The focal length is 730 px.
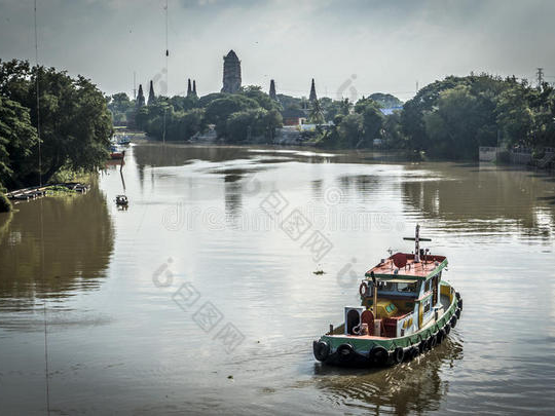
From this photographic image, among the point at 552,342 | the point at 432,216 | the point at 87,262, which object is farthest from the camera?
the point at 432,216

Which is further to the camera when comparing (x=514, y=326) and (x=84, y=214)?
(x=84, y=214)

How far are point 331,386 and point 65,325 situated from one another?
12.6m

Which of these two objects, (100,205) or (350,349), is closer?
(350,349)

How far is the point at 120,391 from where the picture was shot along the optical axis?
23.4 m

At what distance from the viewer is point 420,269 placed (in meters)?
28.4

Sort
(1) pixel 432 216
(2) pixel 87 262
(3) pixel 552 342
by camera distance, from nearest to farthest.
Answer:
(3) pixel 552 342 → (2) pixel 87 262 → (1) pixel 432 216

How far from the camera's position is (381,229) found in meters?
54.8

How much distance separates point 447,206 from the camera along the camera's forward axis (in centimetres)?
6899

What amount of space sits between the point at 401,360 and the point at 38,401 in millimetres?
11887

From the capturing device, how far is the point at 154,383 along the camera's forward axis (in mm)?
24051

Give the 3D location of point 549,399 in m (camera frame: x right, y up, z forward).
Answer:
(8.49, -5.97, 22.68)

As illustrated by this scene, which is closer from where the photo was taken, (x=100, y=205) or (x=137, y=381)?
(x=137, y=381)

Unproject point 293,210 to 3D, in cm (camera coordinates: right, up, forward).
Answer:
(148, -19, 6755)

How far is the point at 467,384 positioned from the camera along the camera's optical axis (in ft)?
78.8

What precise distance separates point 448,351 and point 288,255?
18888 mm

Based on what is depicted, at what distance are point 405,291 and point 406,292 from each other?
87 mm

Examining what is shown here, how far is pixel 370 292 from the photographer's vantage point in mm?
27237

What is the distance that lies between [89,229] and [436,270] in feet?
116

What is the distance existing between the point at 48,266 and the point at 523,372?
1109 inches

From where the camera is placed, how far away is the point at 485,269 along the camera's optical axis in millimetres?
39967

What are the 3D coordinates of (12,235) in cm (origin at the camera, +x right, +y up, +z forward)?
(-1955, -205, 5398)

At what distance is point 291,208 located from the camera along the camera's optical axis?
2721 inches
